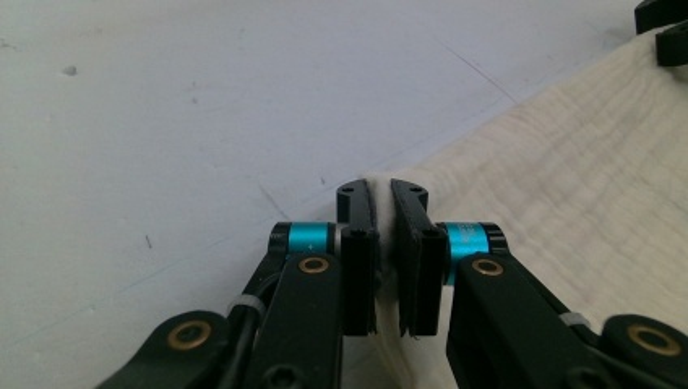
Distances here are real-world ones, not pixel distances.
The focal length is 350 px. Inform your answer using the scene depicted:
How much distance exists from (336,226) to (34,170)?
12.0cm

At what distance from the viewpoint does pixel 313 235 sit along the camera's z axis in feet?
0.273

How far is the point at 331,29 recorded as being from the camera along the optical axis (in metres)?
0.210

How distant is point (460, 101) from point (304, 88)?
8.2 centimetres

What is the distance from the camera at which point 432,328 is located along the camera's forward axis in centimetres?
8.1

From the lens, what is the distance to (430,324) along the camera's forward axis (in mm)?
81

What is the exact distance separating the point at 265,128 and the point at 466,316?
4.67 inches

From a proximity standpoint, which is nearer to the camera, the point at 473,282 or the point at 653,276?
the point at 473,282

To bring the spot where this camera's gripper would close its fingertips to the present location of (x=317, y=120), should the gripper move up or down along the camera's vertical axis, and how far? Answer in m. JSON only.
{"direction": "up", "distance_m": 0.042}

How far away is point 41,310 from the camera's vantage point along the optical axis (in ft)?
0.333

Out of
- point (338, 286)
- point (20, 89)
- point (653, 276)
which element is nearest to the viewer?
point (338, 286)

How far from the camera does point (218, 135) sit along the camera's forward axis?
0.492 feet

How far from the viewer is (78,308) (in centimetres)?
10.3

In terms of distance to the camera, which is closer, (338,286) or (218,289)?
(338,286)

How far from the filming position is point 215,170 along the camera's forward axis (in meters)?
0.139

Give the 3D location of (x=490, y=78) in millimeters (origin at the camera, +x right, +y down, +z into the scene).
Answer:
(85, -67, 204)

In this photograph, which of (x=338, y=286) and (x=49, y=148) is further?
(x=49, y=148)

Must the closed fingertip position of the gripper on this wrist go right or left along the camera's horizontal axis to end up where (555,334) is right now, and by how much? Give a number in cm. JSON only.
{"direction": "right", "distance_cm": 2.2}

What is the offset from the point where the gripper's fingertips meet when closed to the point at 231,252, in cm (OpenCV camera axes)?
(-4.8, 1.2, 0.7)

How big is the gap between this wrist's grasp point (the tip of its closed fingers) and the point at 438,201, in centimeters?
2.8

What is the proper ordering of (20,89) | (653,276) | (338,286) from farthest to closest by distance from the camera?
1. (20,89)
2. (653,276)
3. (338,286)

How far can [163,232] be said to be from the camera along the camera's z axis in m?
0.121

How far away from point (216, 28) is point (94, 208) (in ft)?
0.404

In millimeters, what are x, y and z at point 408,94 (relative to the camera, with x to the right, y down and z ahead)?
(33, -52, 184)

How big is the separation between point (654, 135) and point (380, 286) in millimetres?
192

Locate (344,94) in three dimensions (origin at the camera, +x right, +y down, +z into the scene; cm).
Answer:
(0.0, -5.0, 17.7)

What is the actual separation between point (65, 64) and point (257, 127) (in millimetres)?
97
